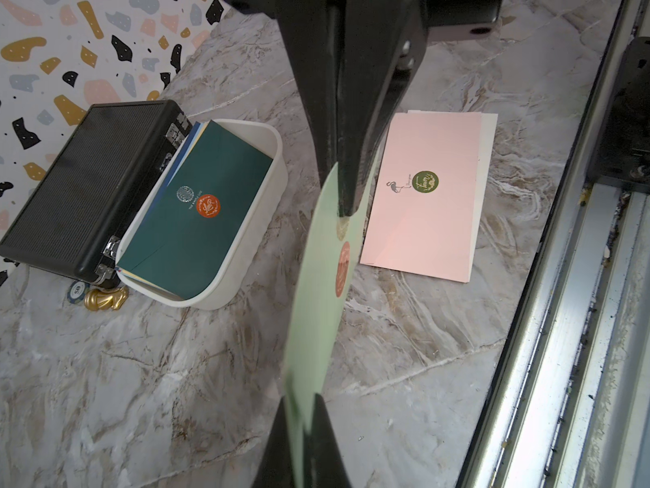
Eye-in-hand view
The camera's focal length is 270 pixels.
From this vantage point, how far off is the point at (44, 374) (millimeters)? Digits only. 335
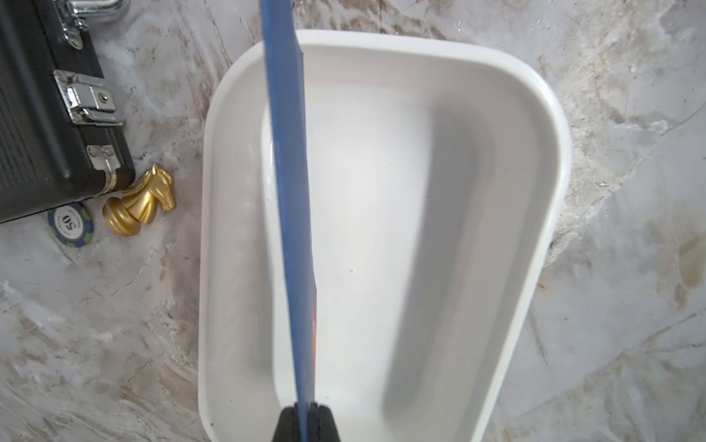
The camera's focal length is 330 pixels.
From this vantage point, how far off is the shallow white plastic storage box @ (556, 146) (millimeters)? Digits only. 155
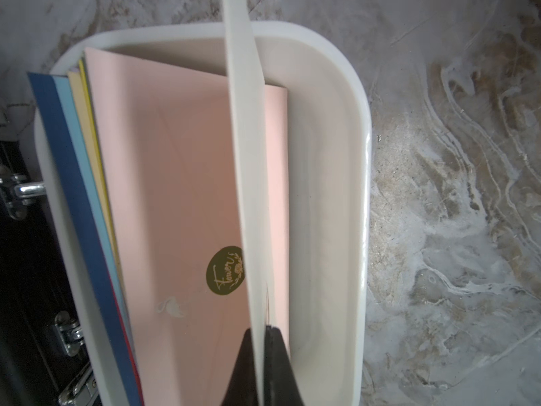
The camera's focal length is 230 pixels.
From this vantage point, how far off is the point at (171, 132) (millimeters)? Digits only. 108
